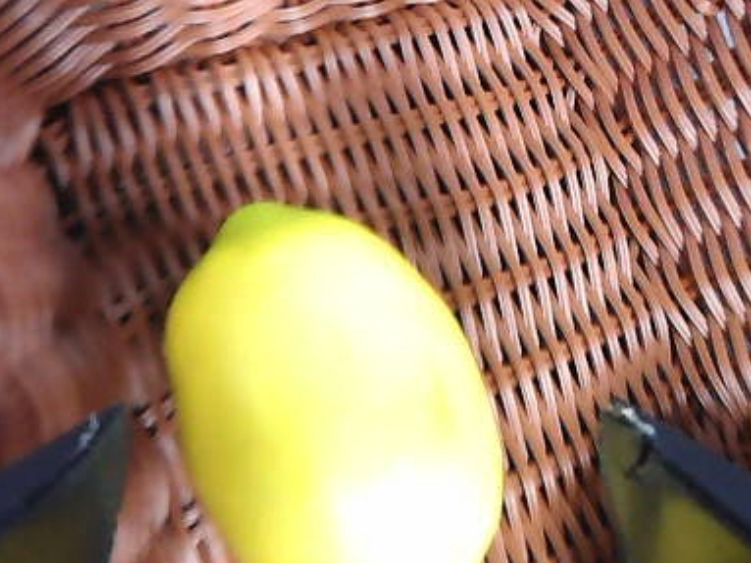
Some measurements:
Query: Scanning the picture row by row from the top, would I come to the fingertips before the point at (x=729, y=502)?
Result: Yes.
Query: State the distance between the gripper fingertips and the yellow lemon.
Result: Right now, the yellow lemon is 1.6 cm from the gripper tips.
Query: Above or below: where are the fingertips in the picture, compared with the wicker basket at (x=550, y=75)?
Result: The fingertips appear below the wicker basket at (x=550, y=75) in the picture.
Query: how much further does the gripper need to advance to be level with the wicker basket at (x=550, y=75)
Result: The forward distance from the fingertips along the tool axis to the wicker basket is 12.0 cm.
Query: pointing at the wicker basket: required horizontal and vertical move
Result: Lining the jaws up with the wicker basket requires a translation of 4.8 cm to the right and 3.3 cm up.
